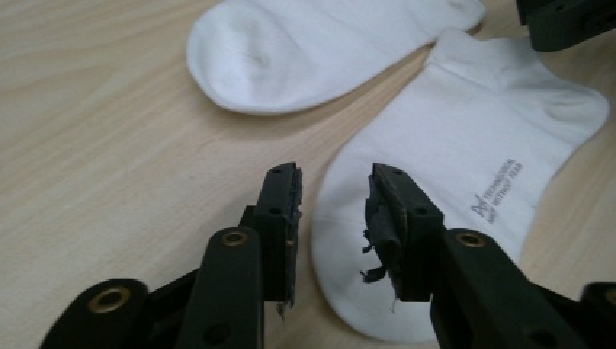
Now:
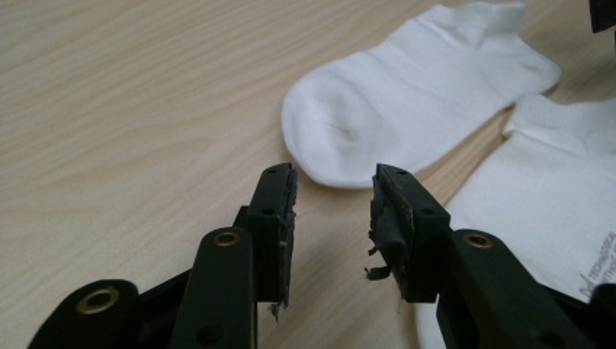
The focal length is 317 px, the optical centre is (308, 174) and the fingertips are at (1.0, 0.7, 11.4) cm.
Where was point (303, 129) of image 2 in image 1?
[215, 57]
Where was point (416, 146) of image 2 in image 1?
[333, 76]
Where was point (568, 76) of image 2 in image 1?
[494, 16]
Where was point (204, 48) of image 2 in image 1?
out of view
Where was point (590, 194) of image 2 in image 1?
[496, 124]
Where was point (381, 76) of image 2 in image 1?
[304, 7]
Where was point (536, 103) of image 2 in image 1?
[456, 38]
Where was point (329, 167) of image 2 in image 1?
[239, 94]
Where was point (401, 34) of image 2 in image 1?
out of view
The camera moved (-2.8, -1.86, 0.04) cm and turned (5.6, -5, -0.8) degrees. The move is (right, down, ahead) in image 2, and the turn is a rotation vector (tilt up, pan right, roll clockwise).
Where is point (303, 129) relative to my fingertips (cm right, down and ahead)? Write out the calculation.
In image 1: (215, 57)
Lens distortion: small
With the camera's turn undone = (215, 57) rotated by (-5.6, 5, 0.8) degrees = (248, 92)
Parallax in x = 248 - 303 = -55 px
Pixels from centre = 248 - 308 = -60 px
Depth = (focal length * move right - pixels from centre * move ahead) / parallax = (317 * (-2.8) - (-60) * 0.04) / (-55) = (-887.6 - (-2.4)) / (-55) = -885.2 / (-55) = 16.1 cm
Right of the camera = (x - centre x) * depth / focal length = (303 - 308) * 16.1 / 317 = -0.3 cm
Down from the camera = (y - centre y) * depth / focal length = (129 - 174) * 16.1 / 317 = -2.3 cm
From the fingertips = (right, down, depth) - fingertips = (-0.3, -2.3, 16.1) - (1.0, 0.7, 11.4) = (-1.3, -3.0, 4.7) cm
If I closed now, would that point be between the fingertips? no
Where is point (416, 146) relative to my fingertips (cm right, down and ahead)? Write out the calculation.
In image 1: (333, 76)
Lens distortion: small
With the camera's turn undone = (333, 76) rotated by (-5.6, 5, 0.8) degrees = (361, 109)
Parallax in x = 361 - 416 = -55 px
Pixels from centre = 361 - 308 = 53 px
Depth = (focal length * move right - pixels from centre * move ahead) / parallax = (317 * (-2.8) - 53 * 0.04) / (-55) = (-887.6 - 2.12) / (-55) = -889.72 / (-55) = 16.2 cm
Right of the camera = (x - centre x) * depth / focal length = (416 - 308) * 16.2 / 317 = 5.5 cm
Down from the camera = (y - centre y) * depth / focal length = (146 - 174) * 16.2 / 317 = -1.4 cm
From the fingertips = (right, down, depth) - fingertips = (5.5, -1.4, 16.2) - (1.0, 0.7, 11.4) = (4.5, -2.1, 4.8) cm
If I closed now, would that point be between the fingertips? no
